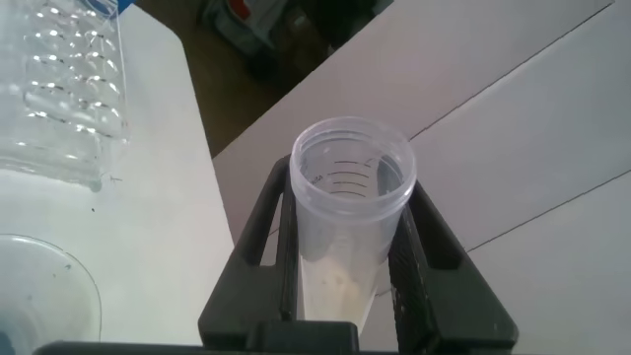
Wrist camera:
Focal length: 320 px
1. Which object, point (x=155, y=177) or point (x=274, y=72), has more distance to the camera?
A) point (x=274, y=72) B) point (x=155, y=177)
A
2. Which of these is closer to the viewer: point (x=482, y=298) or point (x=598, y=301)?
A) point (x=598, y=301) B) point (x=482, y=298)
B
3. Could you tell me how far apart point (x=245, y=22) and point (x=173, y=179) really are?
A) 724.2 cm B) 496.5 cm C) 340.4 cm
C
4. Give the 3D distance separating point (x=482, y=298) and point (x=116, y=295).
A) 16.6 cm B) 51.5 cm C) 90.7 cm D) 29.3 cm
D
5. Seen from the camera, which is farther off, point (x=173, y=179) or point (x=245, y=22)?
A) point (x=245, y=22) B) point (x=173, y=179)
A
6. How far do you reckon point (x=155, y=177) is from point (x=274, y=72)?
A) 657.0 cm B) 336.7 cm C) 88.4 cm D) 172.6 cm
B
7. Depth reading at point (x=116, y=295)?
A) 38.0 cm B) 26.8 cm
B
